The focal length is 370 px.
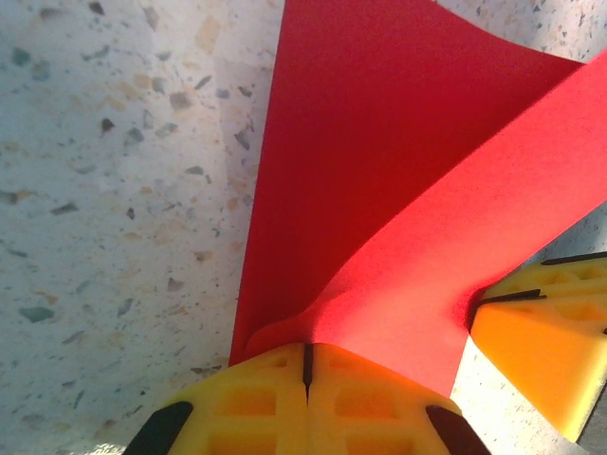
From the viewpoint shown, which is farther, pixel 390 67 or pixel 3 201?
pixel 390 67

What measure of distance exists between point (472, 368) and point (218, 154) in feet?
0.46

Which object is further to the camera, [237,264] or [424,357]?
[424,357]

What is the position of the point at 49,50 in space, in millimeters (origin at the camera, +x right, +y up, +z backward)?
(-34, 24, -49)

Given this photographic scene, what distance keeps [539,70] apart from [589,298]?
71mm

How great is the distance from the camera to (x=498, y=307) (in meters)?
0.12

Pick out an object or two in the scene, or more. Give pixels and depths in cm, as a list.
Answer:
- paper (379, 190): 9.0 cm

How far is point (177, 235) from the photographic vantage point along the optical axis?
66 mm

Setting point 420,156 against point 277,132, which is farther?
point 420,156

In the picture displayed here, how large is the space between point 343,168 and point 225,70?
33 mm

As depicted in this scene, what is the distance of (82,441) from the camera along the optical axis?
0.07 metres

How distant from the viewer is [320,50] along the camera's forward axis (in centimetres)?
6.9

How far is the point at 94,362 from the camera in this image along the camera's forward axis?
0.07 m

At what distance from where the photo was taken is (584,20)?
0.12 m

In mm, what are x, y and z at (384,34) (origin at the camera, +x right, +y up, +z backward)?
(17, 39, -75)

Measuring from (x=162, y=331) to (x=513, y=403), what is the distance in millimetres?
196

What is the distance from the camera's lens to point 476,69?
3.54 inches

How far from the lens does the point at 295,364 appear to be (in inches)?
3.04
